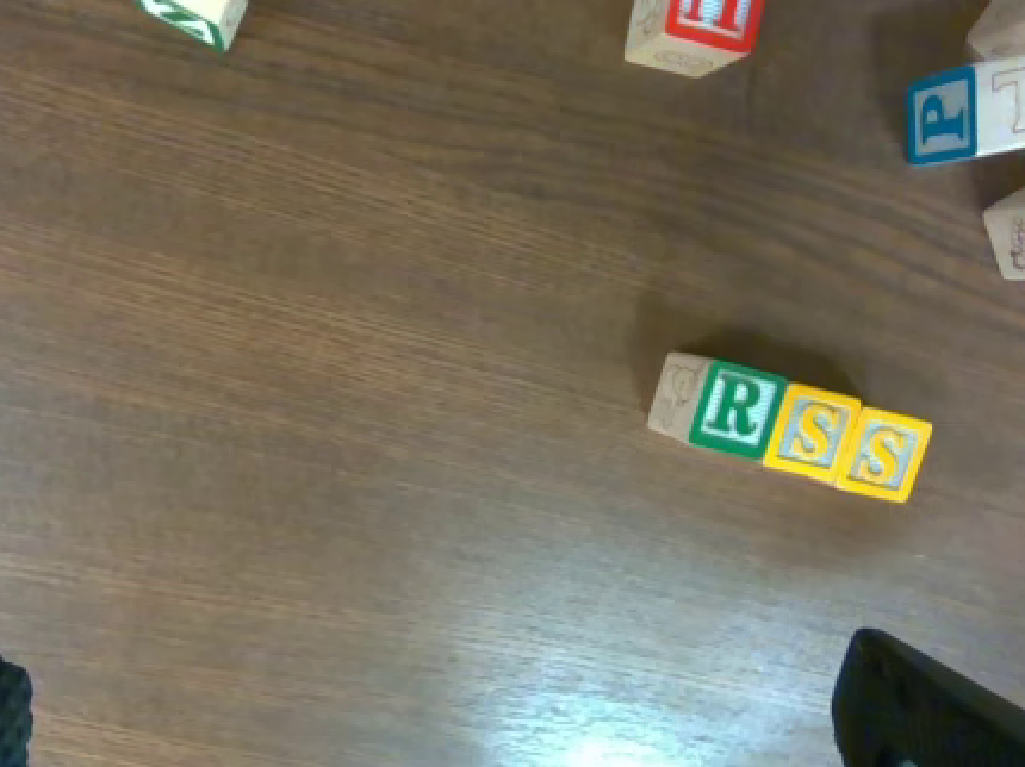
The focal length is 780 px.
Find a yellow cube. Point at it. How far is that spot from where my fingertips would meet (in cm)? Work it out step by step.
Where the fingertips would meet: pixel (399, 694), depth ≈ 9.5 cm
Yellow cube: pixel (880, 458), depth ≈ 27.2 cm
Forward = object depth − fingertip depth = 27.2 − 9.5 = 17.7 cm
Right of the fingertips ≈ 16.8 cm
Down from the fingertips ≈ -2.0 cm
Straight-line distance = √(forward² + right² + down²) = √(17.7² + 16.8² + (-2.0)²) = 24.5 cm
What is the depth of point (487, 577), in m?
0.29
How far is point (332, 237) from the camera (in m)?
0.26
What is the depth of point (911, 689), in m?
0.07
